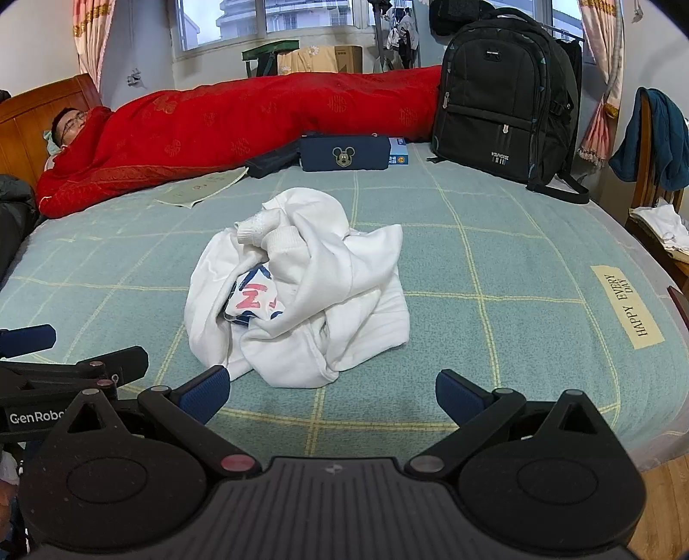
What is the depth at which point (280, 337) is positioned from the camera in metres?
0.27

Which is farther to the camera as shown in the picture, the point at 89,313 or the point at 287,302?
the point at 89,313

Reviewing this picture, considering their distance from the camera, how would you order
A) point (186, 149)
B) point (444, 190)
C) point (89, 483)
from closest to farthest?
point (89, 483) → point (444, 190) → point (186, 149)

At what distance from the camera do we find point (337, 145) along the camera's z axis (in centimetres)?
65.5

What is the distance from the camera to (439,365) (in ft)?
0.90

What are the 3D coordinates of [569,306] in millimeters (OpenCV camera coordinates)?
(284, 13, 312)

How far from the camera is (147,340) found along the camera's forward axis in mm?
307

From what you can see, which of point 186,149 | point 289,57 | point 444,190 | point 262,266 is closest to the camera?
point 262,266

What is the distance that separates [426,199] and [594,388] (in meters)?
0.40

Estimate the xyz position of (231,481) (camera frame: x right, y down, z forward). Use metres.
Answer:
(-0.019, 0.034, 0.050)

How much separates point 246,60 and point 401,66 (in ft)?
3.43

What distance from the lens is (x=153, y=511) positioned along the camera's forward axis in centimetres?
3.8

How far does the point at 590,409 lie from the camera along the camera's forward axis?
2.61 inches

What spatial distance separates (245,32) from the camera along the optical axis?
188.4 cm

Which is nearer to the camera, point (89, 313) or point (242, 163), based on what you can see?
point (89, 313)

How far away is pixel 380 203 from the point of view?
0.52 metres

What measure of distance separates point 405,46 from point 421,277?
1788 mm

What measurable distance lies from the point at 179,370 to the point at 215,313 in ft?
0.25

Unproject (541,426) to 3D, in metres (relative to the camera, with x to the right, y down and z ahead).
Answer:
(0.051, 0.032, 0.063)

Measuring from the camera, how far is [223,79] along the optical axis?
80.62 inches

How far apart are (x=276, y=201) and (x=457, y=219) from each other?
0.958 ft

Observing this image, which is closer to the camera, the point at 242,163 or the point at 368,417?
the point at 368,417

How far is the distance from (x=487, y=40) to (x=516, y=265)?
0.59 m
